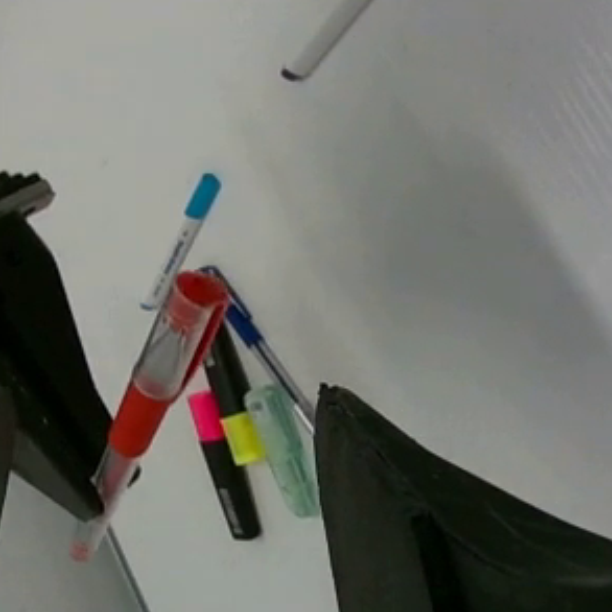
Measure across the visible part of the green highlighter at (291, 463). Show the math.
Real size ≈ 8.6 cm
Opposite edges: (260, 387), (313, 517)
Apparent size = √((313 - 260)² + (517 - 387)²) = 140 px
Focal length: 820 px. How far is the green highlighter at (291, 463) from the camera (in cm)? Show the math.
Distance from the camera = focal length · real size / apparent size = 820 · 8.6 / 140 = 50.4 cm
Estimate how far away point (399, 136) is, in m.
0.410
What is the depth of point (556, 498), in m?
0.386
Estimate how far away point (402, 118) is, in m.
0.406
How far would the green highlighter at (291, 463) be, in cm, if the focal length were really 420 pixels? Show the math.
Distance from the camera = focal length · real size / apparent size = 420 · 8.6 / 140 = 25.8 cm
